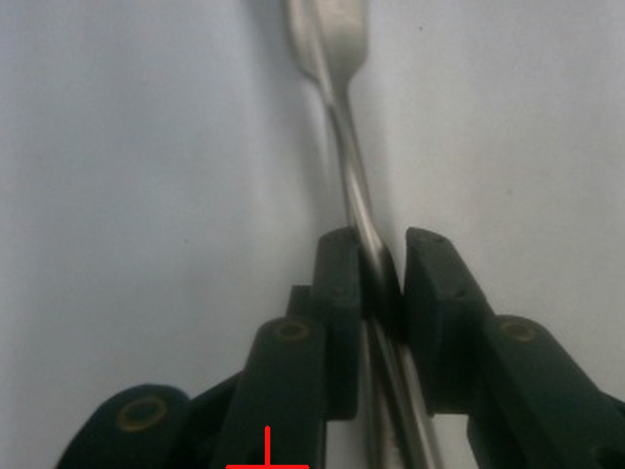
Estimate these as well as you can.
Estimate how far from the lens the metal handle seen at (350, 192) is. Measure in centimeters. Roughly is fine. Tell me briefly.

Maybe 12 cm.

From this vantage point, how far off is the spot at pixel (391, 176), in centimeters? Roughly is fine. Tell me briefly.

Looks like 12 cm.

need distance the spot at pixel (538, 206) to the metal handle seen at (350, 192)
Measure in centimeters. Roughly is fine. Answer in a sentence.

I'd say 6 cm.

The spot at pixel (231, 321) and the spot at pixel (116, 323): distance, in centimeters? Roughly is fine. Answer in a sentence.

The distance is about 3 cm.

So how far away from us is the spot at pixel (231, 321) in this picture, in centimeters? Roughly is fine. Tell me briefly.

11 cm from the camera.

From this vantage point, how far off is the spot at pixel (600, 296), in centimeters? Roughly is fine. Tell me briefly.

12 cm, roughly.

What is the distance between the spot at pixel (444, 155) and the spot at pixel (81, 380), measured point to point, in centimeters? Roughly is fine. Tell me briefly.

Estimated: 11 cm.

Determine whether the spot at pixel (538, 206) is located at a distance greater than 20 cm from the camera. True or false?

False.

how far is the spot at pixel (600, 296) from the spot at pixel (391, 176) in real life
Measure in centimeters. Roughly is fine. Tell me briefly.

Somewhere around 7 cm.

